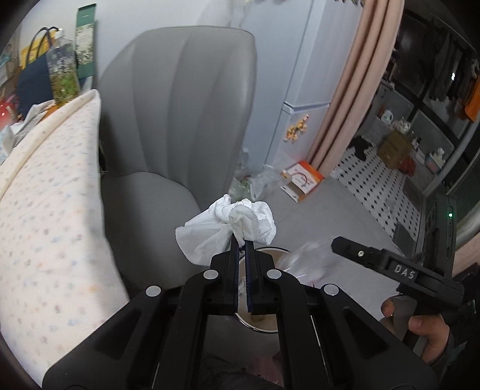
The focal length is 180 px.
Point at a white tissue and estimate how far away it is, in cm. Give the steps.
Pixel: (204, 237)
Edges: (177, 243), (271, 211)
Apparent span = sqrt((271 - 177)**2 + (243 - 211)**2) = 99 px
True span ~ 7.9 cm
Distance = focal length * true span / apparent span = 180 * 7.9 / 99 = 14.4 cm
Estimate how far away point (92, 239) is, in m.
0.135
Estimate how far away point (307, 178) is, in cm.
117.3
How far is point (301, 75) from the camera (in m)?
0.624
